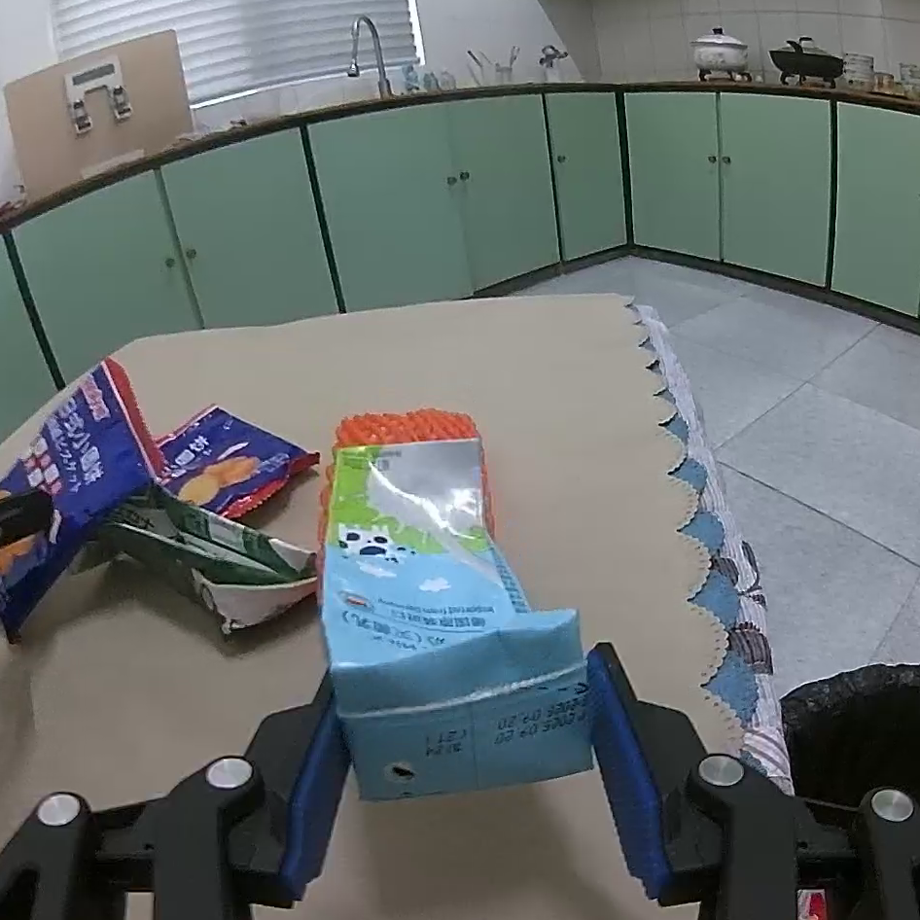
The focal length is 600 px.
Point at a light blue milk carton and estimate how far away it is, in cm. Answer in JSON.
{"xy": [459, 687], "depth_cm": 10.5}
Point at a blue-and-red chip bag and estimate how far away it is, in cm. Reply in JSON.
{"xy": [91, 454], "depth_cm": 23.0}
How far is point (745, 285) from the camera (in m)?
2.006
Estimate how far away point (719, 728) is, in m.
0.155
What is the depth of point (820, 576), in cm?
84.7
